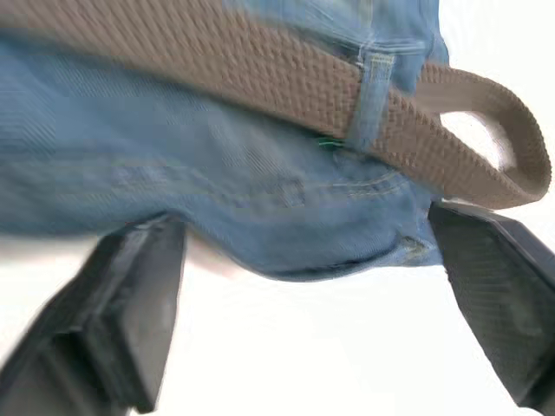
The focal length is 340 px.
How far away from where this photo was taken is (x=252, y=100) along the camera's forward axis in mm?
106

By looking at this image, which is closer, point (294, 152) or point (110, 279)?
point (110, 279)

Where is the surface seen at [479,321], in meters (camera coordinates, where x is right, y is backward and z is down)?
(0.047, -0.077, 0.027)

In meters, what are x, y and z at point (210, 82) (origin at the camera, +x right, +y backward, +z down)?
(-0.020, -0.100, -0.036)

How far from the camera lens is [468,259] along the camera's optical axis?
3.16 inches

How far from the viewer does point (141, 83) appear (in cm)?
9.4

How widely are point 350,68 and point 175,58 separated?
0.188 feet

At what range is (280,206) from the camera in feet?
0.38

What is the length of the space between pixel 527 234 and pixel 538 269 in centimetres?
1.1

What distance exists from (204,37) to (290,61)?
2.7 cm

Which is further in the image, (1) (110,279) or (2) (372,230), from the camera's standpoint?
(2) (372,230)

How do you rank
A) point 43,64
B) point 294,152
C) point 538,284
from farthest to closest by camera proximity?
point 294,152 > point 43,64 > point 538,284

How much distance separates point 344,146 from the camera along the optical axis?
0.12m

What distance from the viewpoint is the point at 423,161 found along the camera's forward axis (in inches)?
5.28

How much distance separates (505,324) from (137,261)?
7.5 cm

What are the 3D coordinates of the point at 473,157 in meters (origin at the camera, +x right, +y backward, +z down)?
(0.082, -0.139, -0.020)

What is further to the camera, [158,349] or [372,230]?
[372,230]

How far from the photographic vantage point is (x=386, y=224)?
13.6cm

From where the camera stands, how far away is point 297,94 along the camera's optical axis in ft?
0.36

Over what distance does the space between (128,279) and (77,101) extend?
53 millimetres

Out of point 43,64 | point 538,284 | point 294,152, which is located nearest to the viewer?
point 538,284

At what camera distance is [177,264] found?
8.3cm

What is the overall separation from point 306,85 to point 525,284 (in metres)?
0.08
